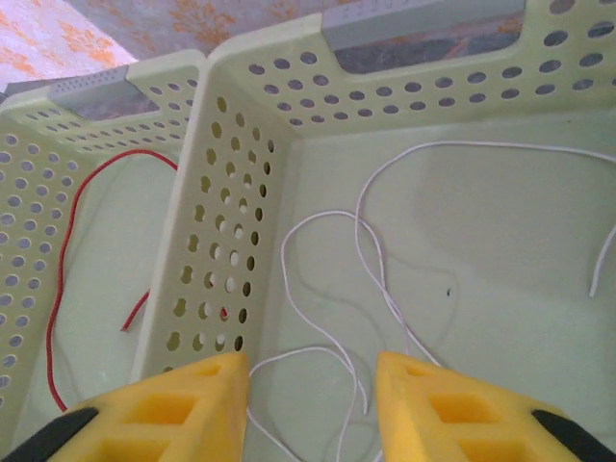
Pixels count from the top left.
Prompt: What's the additional depth of the spot at (212,115) compared with the spot at (328,17)? Reply in plain English.
Response: Roughly 2.5 centimeters farther from the camera.

Prompt: how far the spot at (266,444) from the spot at (188,44)
Reply in plain English.
Response: Estimated: 30.4 centimeters.

Prompt: Report the depth value at the spot at (266,444). Reply in plain English.
Response: About 20.2 centimeters.

Prompt: Guess how far the spot at (539,266) is from the lens. Reply in plain English.
Response: About 17.3 centimeters.

